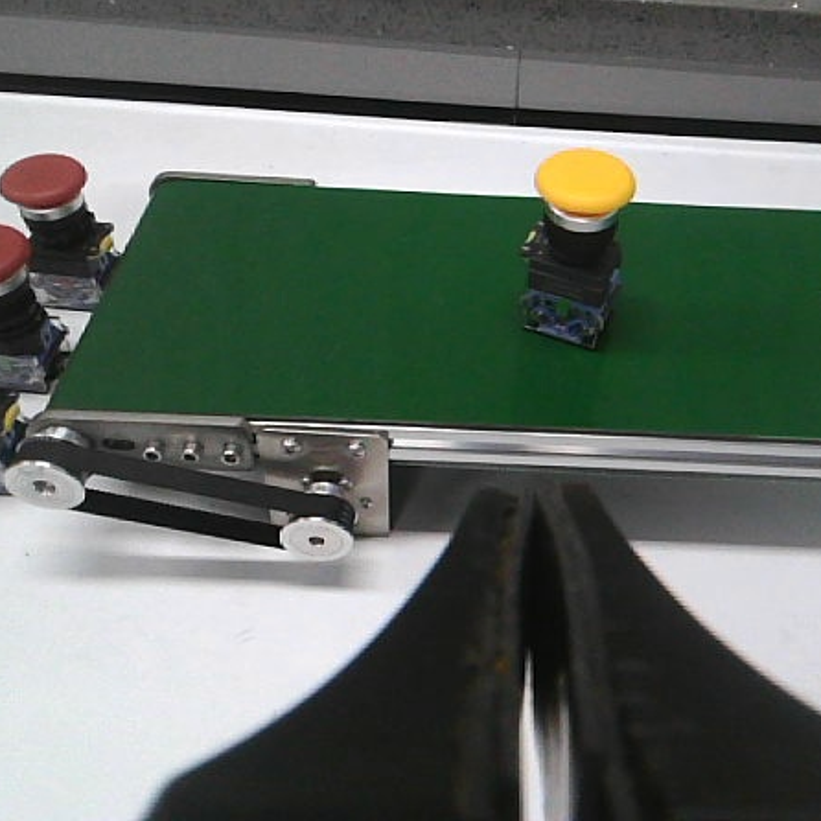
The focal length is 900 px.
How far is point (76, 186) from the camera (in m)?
0.427
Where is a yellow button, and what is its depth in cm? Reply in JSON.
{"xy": [580, 181], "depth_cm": 33.1}
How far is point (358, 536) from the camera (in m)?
0.386
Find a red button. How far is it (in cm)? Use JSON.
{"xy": [43, 181], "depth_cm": 42.3}
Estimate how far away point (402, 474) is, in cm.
40.8
